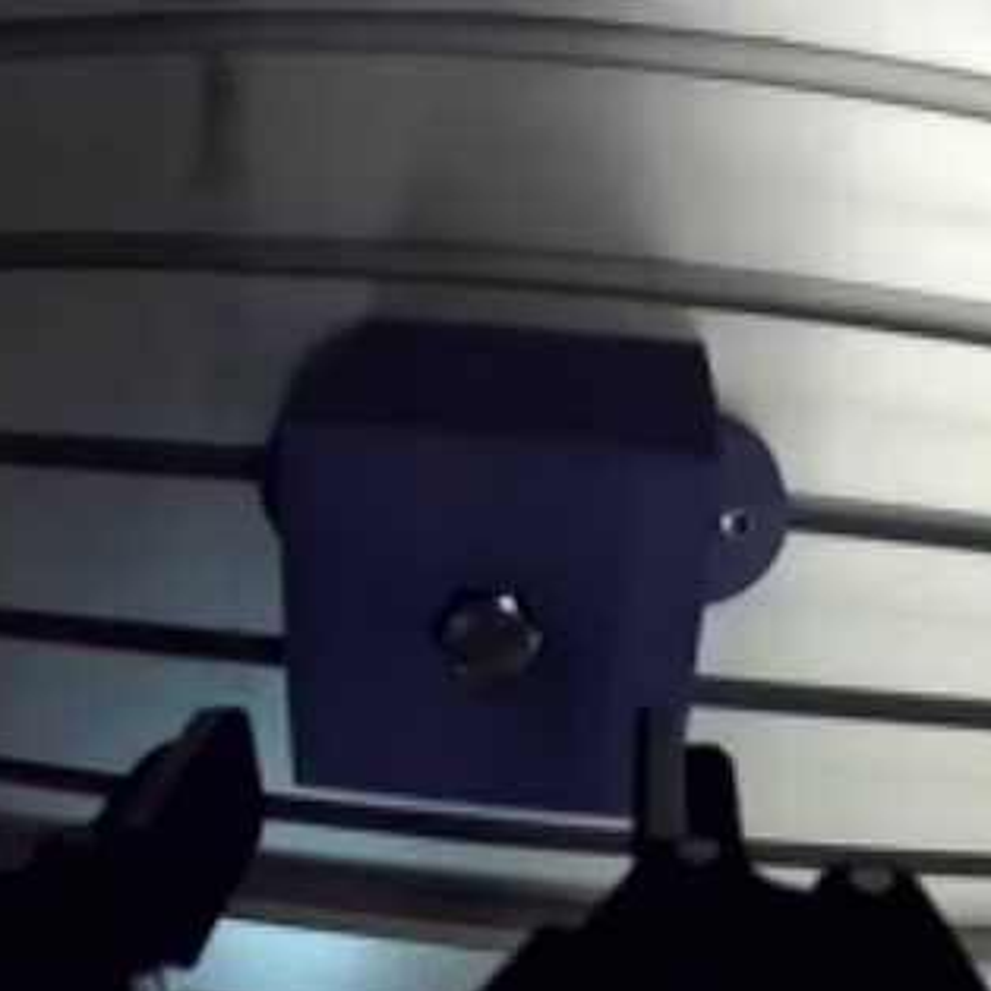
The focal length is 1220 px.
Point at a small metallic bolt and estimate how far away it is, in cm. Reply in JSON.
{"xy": [487, 635], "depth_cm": 20.9}
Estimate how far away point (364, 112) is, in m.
0.23
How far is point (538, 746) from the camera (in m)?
0.22
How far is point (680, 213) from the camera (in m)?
0.24
